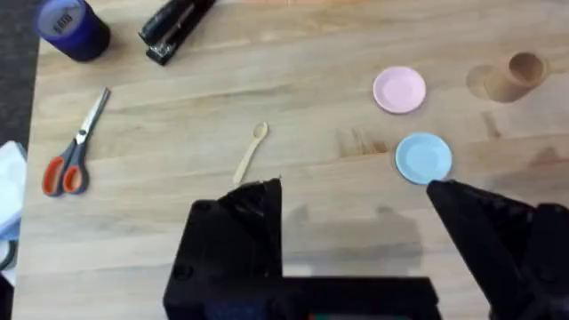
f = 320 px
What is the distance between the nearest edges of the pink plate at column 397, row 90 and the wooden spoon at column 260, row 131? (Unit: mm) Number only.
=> 176
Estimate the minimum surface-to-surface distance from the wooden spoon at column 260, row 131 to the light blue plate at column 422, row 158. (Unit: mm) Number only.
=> 201
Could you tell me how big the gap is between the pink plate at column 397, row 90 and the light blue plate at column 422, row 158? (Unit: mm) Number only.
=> 35
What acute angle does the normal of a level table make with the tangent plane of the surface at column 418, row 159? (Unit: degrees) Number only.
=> 89
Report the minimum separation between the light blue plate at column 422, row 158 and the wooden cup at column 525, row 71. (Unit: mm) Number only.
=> 99
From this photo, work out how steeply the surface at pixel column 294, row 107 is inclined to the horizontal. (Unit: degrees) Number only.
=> 0
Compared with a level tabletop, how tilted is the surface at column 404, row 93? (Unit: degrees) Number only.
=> 6
